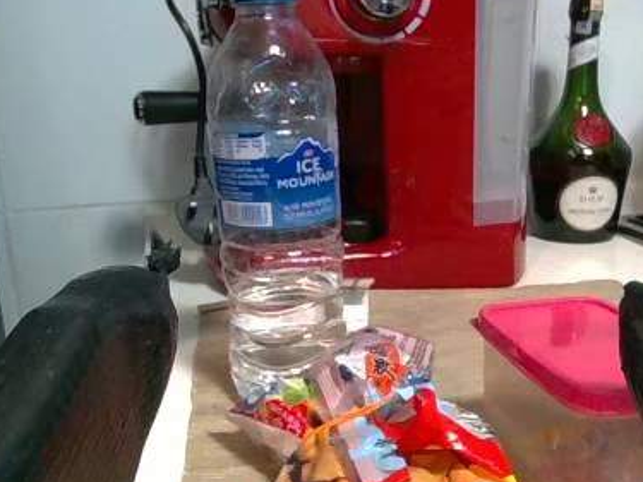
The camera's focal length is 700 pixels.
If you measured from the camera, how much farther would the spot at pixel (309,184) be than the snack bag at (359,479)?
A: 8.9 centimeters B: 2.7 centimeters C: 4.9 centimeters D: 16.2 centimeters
A
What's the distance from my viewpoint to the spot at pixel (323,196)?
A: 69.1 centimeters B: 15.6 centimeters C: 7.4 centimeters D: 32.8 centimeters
D
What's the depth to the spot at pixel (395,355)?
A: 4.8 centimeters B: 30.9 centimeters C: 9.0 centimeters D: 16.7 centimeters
B
